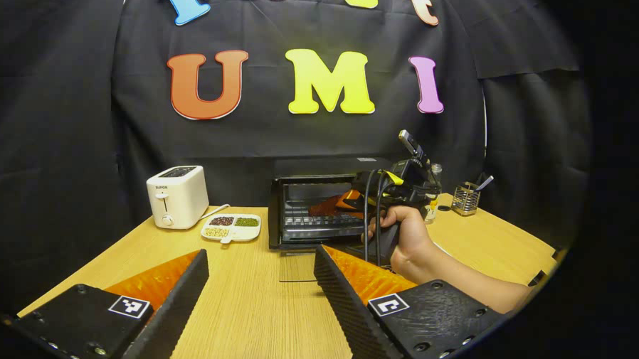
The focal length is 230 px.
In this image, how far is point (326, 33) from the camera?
72.4 centimetres

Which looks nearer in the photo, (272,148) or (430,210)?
(430,210)

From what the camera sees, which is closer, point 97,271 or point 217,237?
point 97,271

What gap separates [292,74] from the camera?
2.418 ft

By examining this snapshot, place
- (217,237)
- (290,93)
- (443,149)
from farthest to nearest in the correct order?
(443,149) → (290,93) → (217,237)

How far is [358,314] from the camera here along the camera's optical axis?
0.262 ft

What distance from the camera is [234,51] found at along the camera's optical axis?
25.92 inches

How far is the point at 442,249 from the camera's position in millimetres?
486

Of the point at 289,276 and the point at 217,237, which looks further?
the point at 217,237

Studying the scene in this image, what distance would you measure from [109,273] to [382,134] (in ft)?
3.18

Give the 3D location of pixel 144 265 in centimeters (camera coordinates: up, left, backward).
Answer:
(-22.4, 34.2, -33.9)

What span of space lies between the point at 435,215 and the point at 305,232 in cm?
38.8

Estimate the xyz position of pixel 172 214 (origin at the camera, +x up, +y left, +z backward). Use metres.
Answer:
(-0.111, 0.359, -0.478)

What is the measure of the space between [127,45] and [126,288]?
3.092ft

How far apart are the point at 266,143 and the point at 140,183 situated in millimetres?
528

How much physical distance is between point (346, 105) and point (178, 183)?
0.65m

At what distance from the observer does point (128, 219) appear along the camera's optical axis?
0.64 meters

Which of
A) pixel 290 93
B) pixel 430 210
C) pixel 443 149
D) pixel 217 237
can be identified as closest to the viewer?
pixel 217 237

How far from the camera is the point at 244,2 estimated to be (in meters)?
0.60

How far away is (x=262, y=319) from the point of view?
0.942 feet

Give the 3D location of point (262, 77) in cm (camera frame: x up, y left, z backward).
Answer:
(41.1, 18.7, -71.5)

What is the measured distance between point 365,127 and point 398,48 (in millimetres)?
429

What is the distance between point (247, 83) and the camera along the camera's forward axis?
0.71 meters
